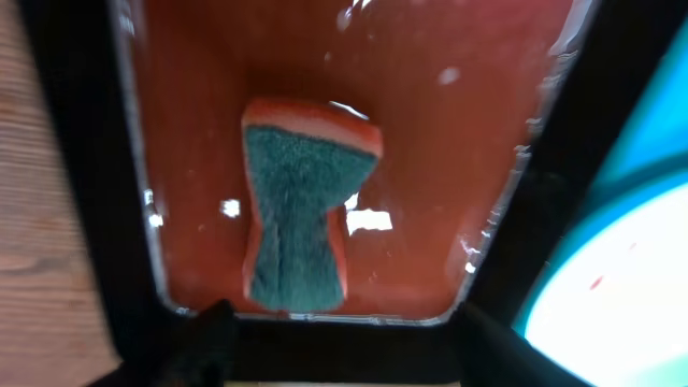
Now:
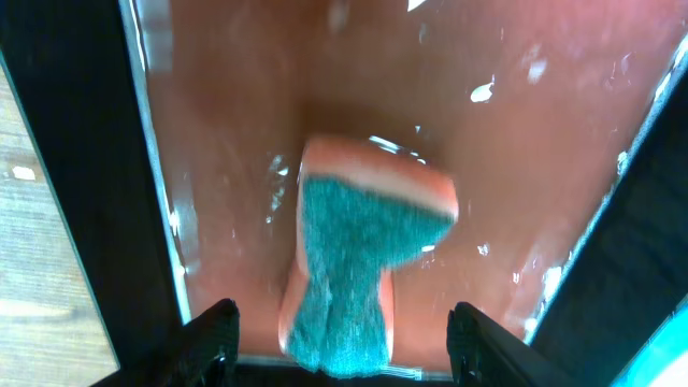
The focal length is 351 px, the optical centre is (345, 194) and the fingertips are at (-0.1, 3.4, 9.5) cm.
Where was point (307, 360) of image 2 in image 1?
[269, 305]
